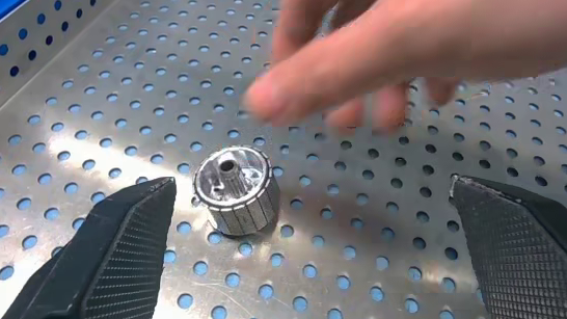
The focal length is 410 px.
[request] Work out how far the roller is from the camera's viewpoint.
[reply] roughly 0.184 meters
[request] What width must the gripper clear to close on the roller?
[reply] roughly 0.034 meters
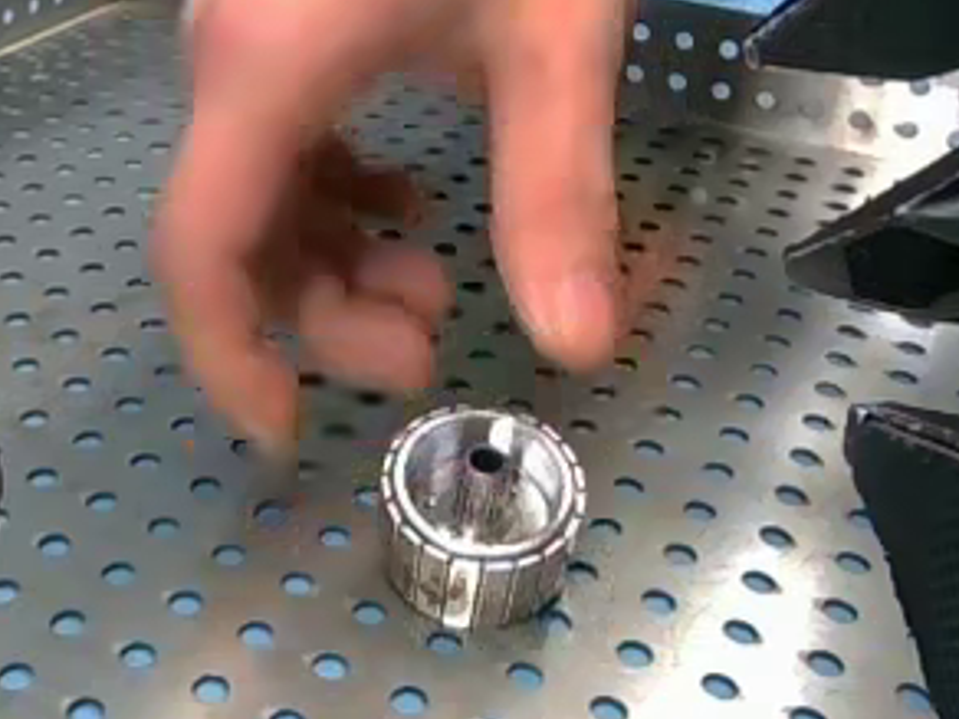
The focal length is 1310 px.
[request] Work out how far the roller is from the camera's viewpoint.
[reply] roughly 0.239 meters
